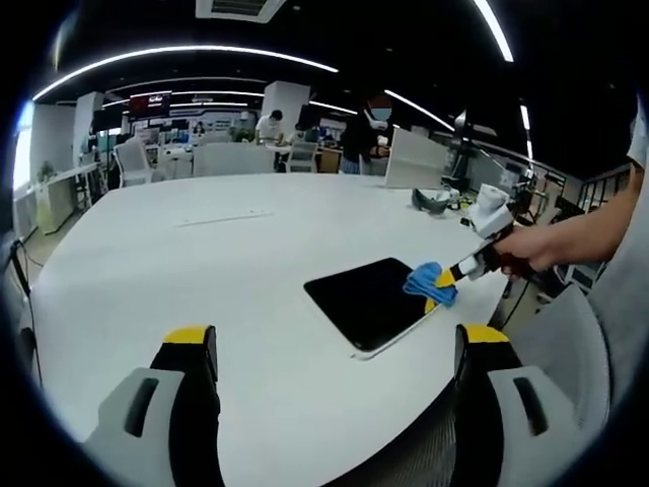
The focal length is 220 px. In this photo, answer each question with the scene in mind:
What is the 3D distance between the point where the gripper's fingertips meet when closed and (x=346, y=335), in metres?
0.17

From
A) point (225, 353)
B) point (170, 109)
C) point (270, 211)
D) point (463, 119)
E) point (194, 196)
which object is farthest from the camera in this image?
point (170, 109)

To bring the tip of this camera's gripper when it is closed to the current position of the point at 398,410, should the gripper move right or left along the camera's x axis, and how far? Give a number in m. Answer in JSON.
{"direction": "right", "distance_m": 0.076}

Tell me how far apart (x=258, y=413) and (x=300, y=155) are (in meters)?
3.49

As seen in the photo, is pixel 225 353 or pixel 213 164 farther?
pixel 213 164

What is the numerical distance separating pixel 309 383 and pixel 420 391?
0.14 metres

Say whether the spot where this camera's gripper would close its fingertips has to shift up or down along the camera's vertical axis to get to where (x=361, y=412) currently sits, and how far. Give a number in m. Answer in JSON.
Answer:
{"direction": "down", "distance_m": 0.134}

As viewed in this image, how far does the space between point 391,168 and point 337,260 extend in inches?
35.14

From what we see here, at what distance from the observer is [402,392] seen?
0.20 m

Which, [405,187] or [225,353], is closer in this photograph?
[225,353]

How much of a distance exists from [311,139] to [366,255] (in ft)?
11.34

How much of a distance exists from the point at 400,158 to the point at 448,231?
2.018 feet

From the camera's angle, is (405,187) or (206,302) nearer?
(206,302)

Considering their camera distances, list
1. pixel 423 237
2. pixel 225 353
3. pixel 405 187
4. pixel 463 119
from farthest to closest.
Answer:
pixel 463 119
pixel 405 187
pixel 423 237
pixel 225 353

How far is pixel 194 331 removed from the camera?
0.09 metres

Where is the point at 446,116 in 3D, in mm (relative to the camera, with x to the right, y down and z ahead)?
(2753, -3051, 3997)

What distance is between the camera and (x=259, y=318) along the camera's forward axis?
292mm

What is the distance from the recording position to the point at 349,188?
1.15 m

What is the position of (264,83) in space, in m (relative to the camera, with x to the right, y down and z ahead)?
(-1.702, -3.950, 4.075)

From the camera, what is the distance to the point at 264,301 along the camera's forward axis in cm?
32.5

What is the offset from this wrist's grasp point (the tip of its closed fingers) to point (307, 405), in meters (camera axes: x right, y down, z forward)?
(-0.024, 0.125, 0.059)

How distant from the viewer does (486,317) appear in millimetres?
322

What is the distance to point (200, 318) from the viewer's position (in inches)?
10.50

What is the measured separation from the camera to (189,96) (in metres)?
3.58

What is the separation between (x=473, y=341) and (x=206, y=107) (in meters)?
6.14

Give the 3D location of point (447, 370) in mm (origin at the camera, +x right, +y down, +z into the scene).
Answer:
(158, 176, 225)

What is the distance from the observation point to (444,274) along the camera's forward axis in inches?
13.68
